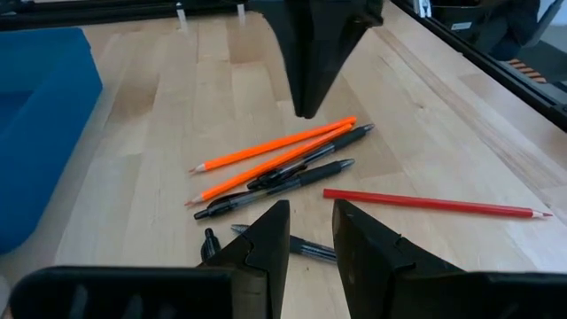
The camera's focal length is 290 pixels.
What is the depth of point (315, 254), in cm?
19.8
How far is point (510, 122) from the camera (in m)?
0.299
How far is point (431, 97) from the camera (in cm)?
33.3
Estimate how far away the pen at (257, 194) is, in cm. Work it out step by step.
Real span ~ 14.2 cm
Edges: (194, 217), (354, 161)
Span in the image = sqrt((354 - 194)**2 + (217 - 161)**2) = 170 px
Depth = focal length * real span / span in the image = 290 * 14.2 / 170 = 24.2 cm
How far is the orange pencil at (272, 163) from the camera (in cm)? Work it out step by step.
Real span ~ 17.4 cm
Edges: (185, 205), (352, 126)
Span in the image = sqrt((352 - 185)**2 + (205 - 126)**2) = 185 px
Depth = focal length * real span / span in the image = 290 * 17.4 / 185 = 27.3 cm
